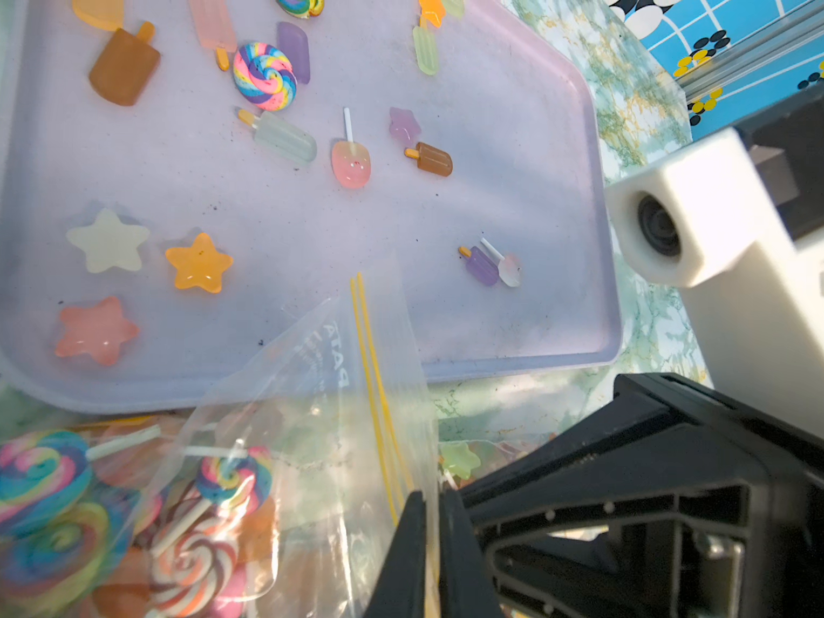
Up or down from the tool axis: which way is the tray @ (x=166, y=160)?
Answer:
up
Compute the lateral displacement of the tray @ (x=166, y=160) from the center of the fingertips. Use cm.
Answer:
left: 10.6 cm
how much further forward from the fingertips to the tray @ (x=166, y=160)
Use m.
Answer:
approximately 0.094 m
